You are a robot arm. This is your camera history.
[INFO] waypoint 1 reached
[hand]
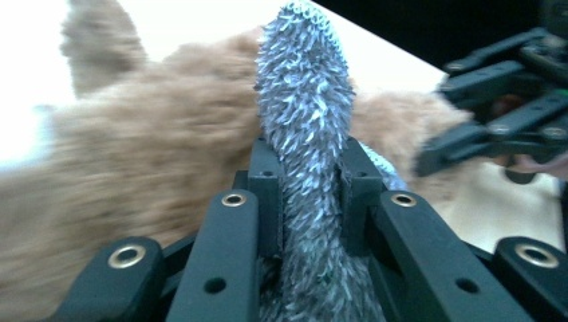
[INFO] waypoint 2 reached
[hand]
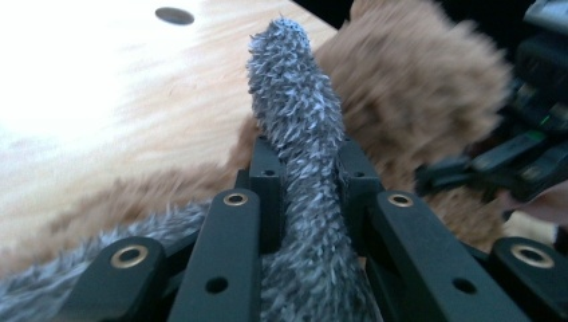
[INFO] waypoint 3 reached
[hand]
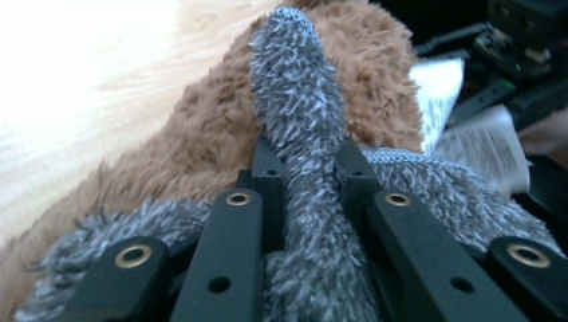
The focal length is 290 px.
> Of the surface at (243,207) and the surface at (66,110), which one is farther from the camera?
surface at (66,110)
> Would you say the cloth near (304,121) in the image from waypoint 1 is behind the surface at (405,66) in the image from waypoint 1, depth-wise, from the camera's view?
nope
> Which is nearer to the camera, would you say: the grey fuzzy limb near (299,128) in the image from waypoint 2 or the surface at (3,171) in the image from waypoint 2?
grey fuzzy limb near (299,128) in the image from waypoint 2
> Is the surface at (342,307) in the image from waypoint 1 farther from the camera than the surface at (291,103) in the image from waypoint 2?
nope
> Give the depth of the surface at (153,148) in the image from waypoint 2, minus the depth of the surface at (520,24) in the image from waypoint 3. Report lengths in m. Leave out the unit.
0.082
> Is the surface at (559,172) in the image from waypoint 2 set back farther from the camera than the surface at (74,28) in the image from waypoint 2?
nope
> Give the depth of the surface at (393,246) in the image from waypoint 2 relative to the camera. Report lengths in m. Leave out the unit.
0.063
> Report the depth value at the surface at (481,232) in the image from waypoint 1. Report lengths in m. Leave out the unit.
0.236
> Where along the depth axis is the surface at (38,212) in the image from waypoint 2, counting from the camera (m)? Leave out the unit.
0.182
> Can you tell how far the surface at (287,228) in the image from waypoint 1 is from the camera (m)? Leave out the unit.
0.085
